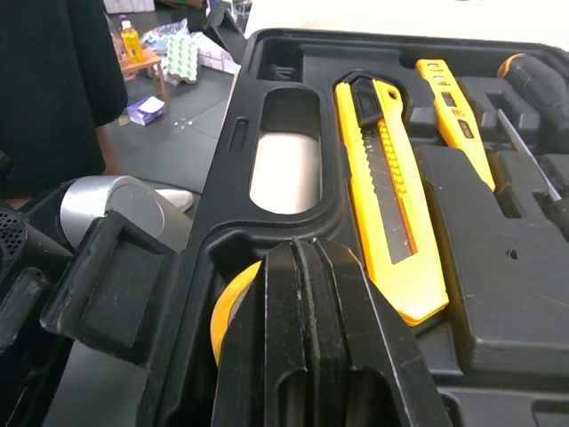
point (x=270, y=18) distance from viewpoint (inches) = 12.0
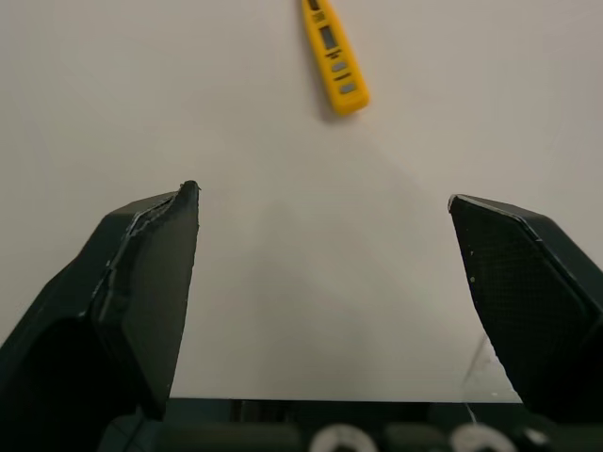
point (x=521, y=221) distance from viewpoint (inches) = 2.7
